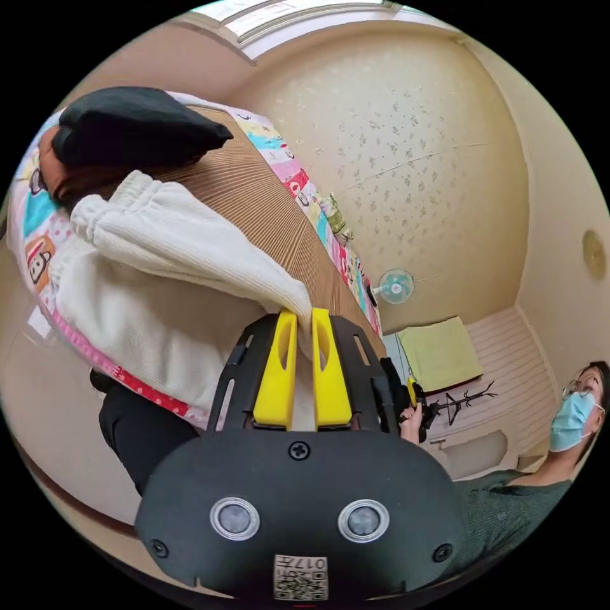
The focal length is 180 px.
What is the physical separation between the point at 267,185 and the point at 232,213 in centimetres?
39.0

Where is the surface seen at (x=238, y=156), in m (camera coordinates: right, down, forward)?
(-0.312, -0.688, 0.586)

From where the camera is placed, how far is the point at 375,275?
218.8cm

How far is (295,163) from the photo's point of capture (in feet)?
4.229

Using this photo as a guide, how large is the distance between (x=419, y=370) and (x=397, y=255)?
165.3 cm

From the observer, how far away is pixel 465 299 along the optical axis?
2142mm

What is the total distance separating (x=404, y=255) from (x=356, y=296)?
40.88 inches

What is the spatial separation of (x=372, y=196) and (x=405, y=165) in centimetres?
48.6

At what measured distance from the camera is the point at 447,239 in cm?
163.9

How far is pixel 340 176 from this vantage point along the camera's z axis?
57.56 inches

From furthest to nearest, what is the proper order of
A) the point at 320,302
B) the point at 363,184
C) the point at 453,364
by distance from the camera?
the point at 453,364, the point at 363,184, the point at 320,302

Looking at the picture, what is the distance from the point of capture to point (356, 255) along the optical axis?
6.684 ft

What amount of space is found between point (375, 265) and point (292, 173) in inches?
56.85

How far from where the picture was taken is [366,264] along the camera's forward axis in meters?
2.095

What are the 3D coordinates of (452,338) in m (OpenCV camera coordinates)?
(2.240, 0.440, 2.239)

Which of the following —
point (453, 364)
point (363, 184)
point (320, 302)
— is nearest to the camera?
point (320, 302)

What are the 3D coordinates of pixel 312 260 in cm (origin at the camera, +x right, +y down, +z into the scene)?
(2.0, -25.4, 88.4)

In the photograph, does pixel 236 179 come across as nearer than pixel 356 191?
Yes

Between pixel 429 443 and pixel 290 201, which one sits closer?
pixel 290 201

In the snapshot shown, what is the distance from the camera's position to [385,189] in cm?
146.8

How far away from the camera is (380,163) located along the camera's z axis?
129.4 centimetres

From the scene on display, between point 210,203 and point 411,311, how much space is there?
2.834 metres

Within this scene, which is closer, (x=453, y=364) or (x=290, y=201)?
(x=290, y=201)
